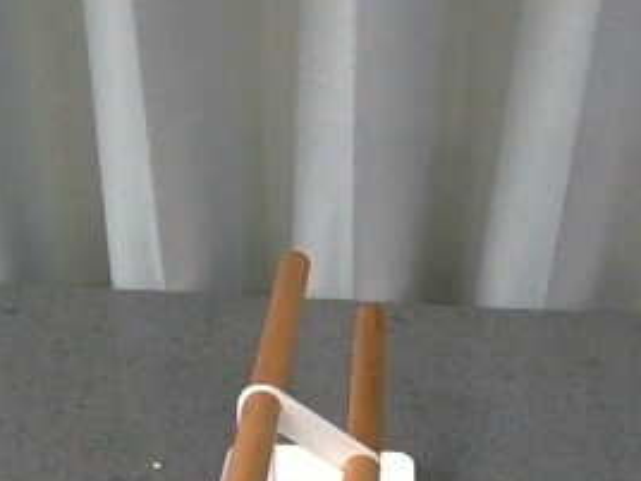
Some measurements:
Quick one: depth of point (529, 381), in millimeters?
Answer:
632 millimeters
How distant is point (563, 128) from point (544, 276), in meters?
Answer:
0.114 meters
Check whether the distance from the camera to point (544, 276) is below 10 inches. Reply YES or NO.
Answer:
NO
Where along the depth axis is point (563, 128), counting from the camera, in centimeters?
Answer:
64.0 centimeters
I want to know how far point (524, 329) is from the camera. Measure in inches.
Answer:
27.3 inches
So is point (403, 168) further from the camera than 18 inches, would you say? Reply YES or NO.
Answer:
YES
